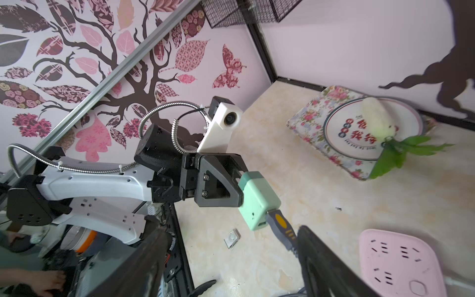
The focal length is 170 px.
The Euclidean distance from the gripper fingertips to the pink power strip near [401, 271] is 35.4 cm.
